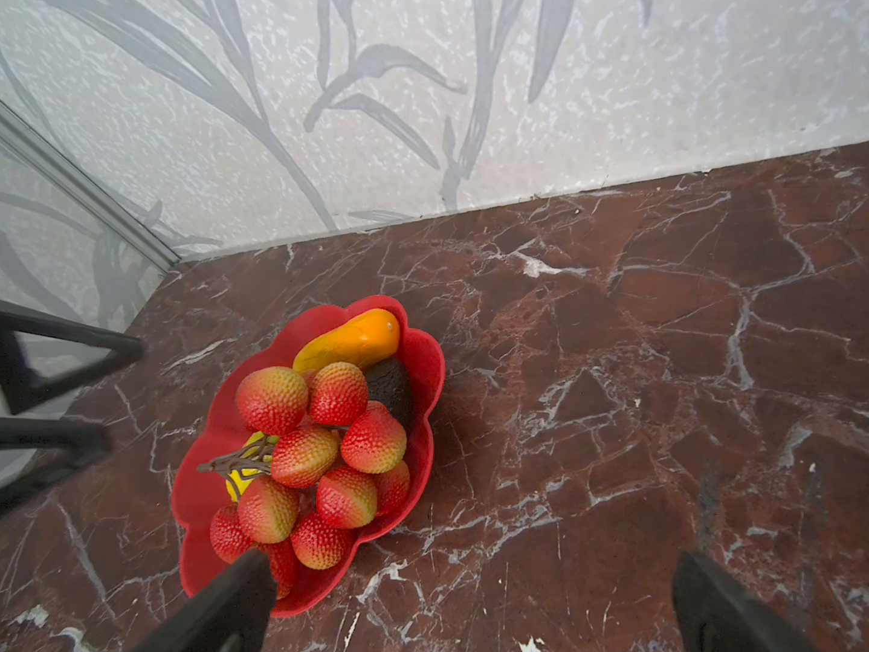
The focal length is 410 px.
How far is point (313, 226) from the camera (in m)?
0.641
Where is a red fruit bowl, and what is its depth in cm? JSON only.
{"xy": [198, 490], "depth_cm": 35.4}
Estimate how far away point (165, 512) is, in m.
0.413
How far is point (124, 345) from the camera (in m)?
0.268
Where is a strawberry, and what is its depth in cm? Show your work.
Location: (271, 391)
Opposite edges: (236, 393), (307, 405)
Size in pixels = sqrt((307 - 236)**2 + (405 - 393)**2) = 72 px
Actual size ~ 4.3 cm
Distance from the camera = focal length * actual size / size in pixels = 410 * 4.3 / 72 = 24.5 cm
